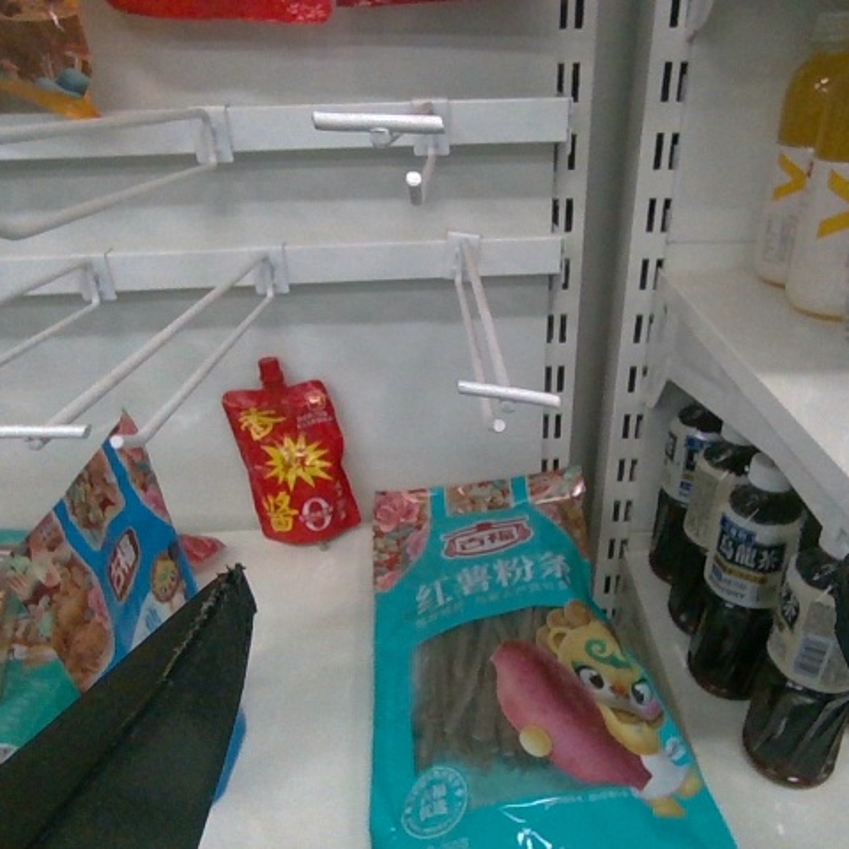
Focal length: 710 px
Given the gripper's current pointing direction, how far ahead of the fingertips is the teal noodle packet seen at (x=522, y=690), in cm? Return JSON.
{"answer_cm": 24}

